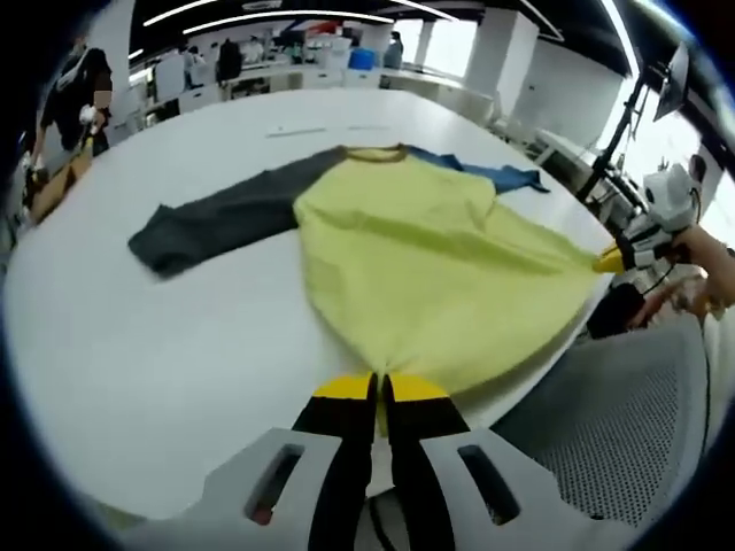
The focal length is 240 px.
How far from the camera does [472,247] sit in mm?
247

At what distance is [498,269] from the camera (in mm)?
244

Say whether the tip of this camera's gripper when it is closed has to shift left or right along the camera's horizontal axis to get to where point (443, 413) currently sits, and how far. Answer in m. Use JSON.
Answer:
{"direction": "right", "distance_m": 0.027}

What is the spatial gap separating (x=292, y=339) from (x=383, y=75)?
8.901 ft

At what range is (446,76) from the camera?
3.473 metres

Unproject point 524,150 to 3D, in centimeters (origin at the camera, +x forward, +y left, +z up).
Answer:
(222.2, -172.7, 142.2)

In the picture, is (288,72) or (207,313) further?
(288,72)

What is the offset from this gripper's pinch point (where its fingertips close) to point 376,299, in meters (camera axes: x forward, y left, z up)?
(0.070, -0.002, 0.029)

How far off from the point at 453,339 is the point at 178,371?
0.739ft

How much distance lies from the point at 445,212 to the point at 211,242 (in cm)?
27.8

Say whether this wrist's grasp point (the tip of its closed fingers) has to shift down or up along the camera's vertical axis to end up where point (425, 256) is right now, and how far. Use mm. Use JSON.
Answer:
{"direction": "up", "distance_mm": 66}

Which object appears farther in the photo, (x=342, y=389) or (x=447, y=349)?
(x=447, y=349)

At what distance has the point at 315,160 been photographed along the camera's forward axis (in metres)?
0.356

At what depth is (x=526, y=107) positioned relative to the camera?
299.3 centimetres

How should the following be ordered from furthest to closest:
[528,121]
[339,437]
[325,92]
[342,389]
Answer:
1. [528,121]
2. [325,92]
3. [342,389]
4. [339,437]

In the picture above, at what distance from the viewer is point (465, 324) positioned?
187mm

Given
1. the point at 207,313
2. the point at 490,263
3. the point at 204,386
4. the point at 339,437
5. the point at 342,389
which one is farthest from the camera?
the point at 490,263

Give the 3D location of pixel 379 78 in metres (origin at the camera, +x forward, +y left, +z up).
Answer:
(1.870, -0.025, 1.929)

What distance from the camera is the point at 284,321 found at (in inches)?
7.35

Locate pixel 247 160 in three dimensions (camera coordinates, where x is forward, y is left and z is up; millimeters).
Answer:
(347, 224, 194)

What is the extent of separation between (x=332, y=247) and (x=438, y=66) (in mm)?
5535

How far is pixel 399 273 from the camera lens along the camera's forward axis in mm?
220

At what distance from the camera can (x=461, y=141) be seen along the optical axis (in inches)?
21.42

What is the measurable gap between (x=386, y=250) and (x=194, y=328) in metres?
0.196

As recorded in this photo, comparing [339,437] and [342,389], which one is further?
[342,389]

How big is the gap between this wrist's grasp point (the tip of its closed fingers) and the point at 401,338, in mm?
46

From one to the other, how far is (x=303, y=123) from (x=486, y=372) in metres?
0.591
